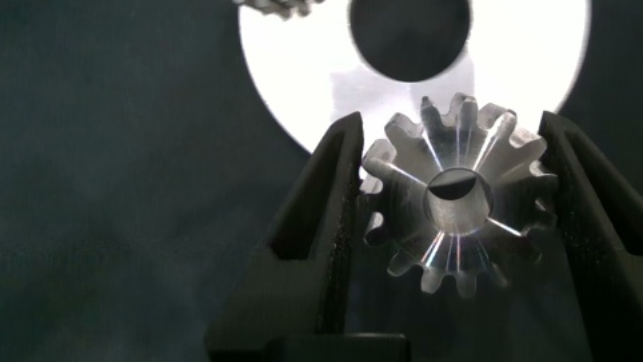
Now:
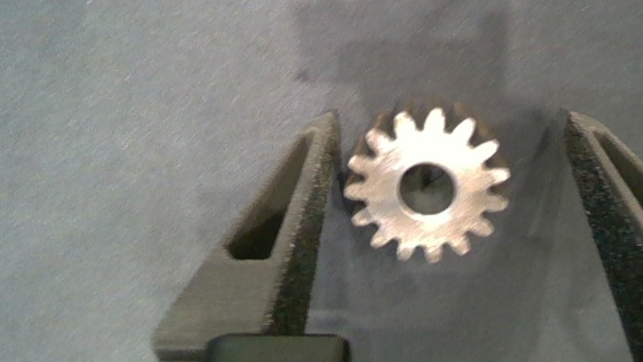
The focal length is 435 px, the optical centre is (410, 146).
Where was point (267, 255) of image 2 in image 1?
on the gripper
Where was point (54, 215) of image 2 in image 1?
out of view
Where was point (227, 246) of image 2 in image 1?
on the gripper
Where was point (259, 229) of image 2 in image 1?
on the gripper
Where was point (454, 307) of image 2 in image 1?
out of view
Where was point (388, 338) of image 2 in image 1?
out of view
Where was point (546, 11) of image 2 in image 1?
out of view
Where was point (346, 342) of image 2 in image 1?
on the gripper
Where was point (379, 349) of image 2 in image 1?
out of view
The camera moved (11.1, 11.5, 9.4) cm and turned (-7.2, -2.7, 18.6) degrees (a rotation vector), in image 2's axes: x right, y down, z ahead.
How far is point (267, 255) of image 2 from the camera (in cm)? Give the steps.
Same point in image 1: it moves with the camera, so can't triangulate
Estimated depth: about 8.4 cm
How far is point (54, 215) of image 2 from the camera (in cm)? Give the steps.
Same point in image 1: out of view, so can't triangulate
Estimated depth: about 14.3 cm
